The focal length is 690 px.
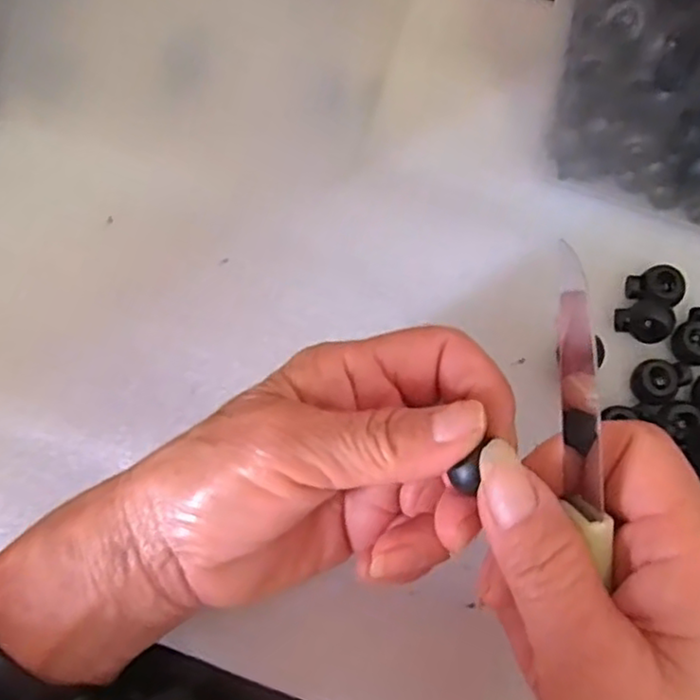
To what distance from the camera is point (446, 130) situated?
35.1 centimetres

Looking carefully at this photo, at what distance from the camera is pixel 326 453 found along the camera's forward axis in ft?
0.659

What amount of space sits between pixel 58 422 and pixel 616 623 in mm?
255

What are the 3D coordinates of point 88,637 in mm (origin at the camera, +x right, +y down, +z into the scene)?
(-85, 95, 227)

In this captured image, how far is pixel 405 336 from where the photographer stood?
0.230 meters

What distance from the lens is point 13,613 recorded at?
0.220m

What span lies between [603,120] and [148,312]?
0.217 metres

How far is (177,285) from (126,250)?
0.037m

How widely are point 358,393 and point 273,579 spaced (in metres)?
0.075

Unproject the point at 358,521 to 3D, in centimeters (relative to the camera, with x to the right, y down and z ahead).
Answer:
(0.4, 6.3, 24.8)

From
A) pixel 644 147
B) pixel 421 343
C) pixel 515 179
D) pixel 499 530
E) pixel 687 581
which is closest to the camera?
pixel 687 581

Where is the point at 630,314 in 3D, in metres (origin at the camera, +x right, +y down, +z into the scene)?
(0.119, -0.015, 0.282)

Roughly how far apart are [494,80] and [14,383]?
0.278m

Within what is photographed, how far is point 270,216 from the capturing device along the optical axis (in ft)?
1.121

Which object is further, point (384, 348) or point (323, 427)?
point (384, 348)

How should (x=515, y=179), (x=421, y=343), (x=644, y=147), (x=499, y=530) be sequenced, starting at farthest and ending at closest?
(x=515, y=179) → (x=644, y=147) → (x=421, y=343) → (x=499, y=530)

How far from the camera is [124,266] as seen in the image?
13.64 inches

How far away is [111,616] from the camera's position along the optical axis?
0.227 meters

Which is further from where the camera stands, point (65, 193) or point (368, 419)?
point (65, 193)

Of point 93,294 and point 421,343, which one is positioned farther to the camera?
point 93,294

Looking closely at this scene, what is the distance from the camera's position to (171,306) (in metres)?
0.331

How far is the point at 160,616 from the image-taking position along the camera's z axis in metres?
0.235

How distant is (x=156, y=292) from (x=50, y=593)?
6.11 inches
